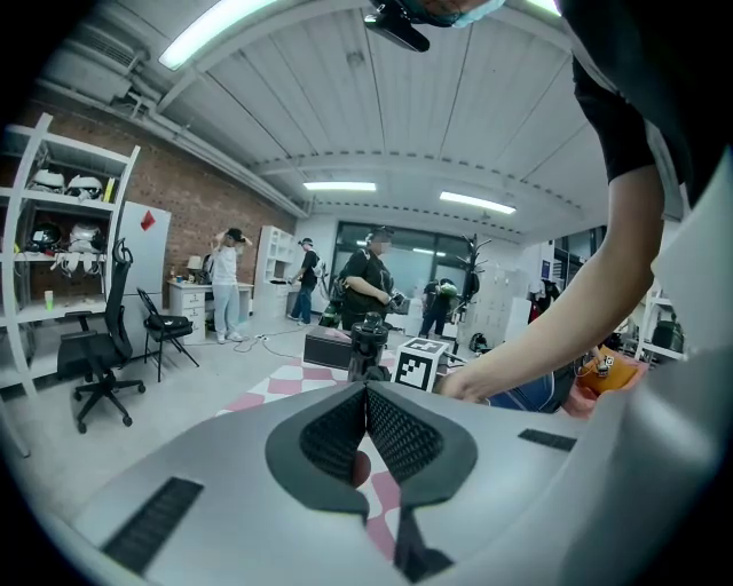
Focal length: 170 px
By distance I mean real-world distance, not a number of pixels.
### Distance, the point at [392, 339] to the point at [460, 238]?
The distance is about 3.12 metres.

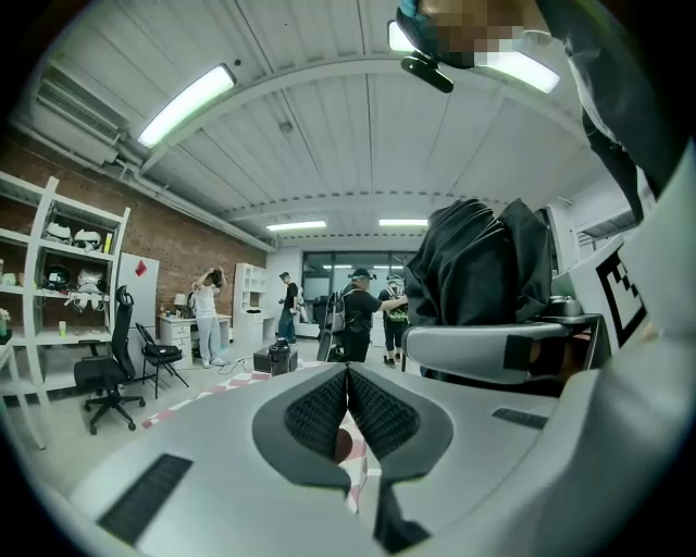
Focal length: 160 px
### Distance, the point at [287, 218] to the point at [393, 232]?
The distance is about 2.79 metres.

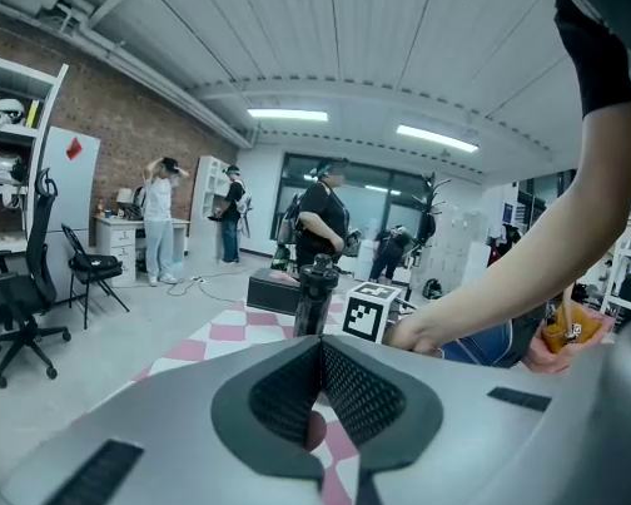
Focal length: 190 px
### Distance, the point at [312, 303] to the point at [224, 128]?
The distance is about 4.14 metres.

